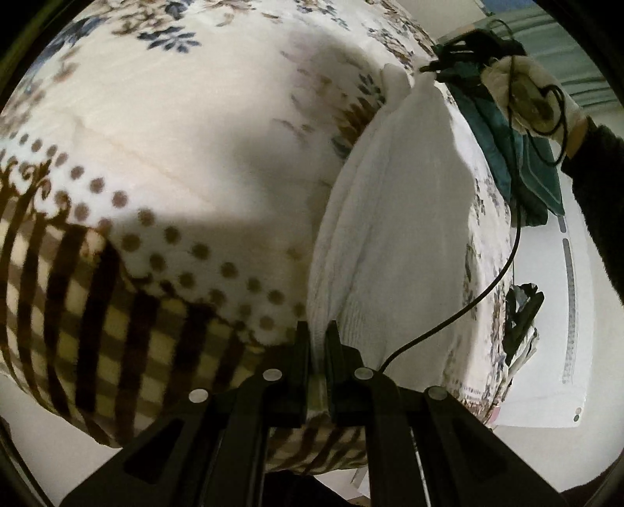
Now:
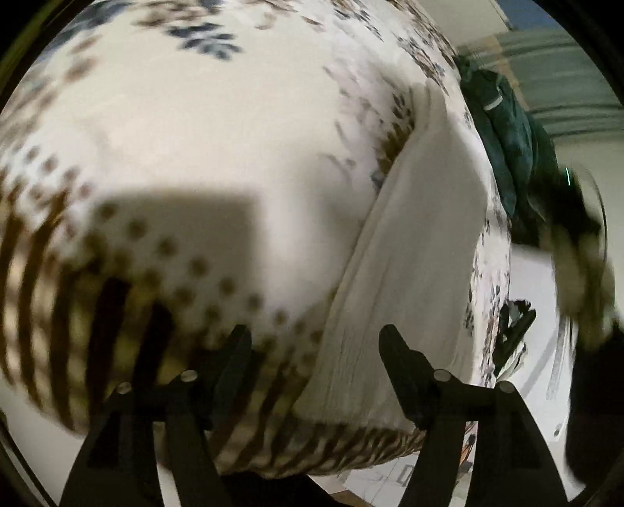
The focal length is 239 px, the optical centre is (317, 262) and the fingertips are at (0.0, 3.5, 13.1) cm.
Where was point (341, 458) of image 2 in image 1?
[327, 452]
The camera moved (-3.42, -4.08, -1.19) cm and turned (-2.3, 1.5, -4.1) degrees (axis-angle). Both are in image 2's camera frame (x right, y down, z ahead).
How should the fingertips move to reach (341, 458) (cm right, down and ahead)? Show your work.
In image 1: (327, 452)
Lens distortion: too large to triangulate
Depth by eye ≈ 20.2 cm
Right of the camera ≈ 2.6 cm
Down from the camera ≈ 22.1 cm
Offset = (right, down, depth) − fingertips = (2.6, 22.1, 20.2) − (0.0, 3.5, 13.1) = (2.6, 18.6, 7.1) cm
Between the fingers? no
